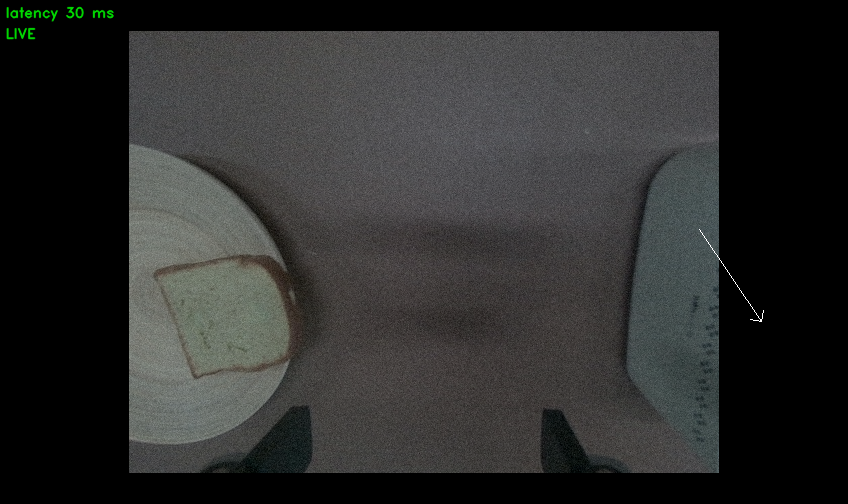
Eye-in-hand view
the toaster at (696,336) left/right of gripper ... right
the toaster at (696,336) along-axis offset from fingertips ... 4.3 inches
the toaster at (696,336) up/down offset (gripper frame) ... 0.2 inches up
